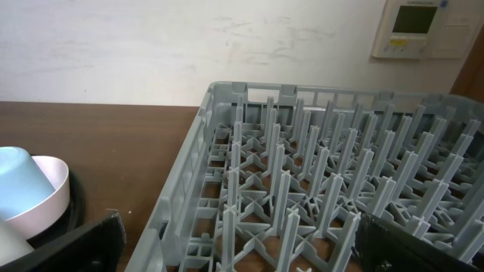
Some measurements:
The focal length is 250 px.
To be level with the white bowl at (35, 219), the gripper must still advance 5.0 in.
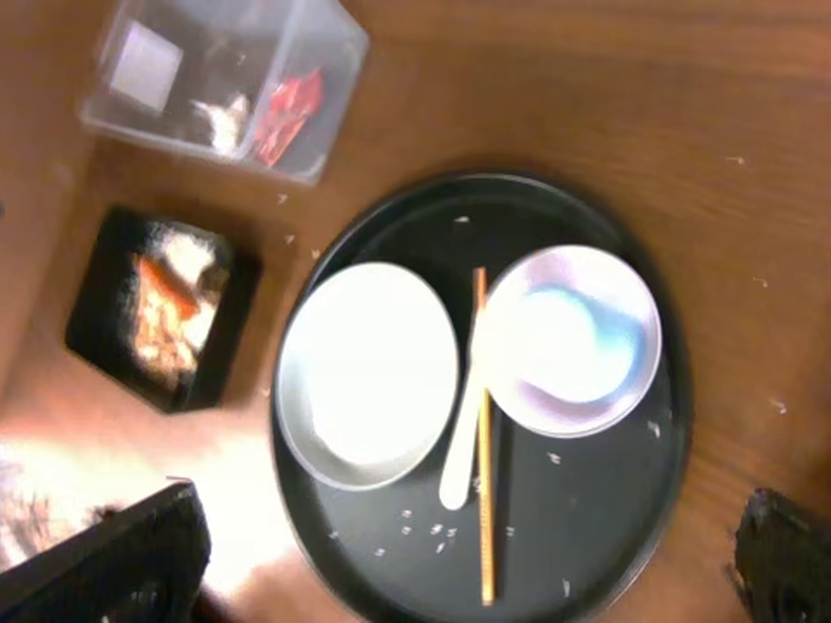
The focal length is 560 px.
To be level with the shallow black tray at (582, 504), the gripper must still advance 8.6 in.
